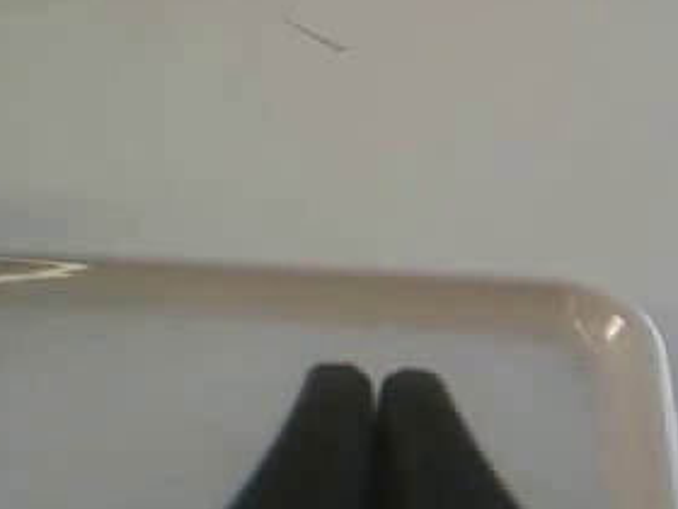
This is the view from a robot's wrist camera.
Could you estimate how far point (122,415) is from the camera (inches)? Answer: Point (122,415) appears at a camera distance of 13 inches.
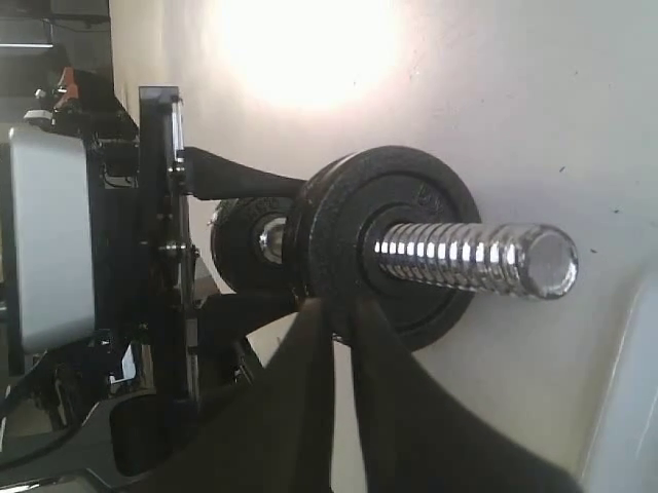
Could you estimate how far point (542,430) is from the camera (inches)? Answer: Point (542,430) appears at a camera distance of 8 inches.
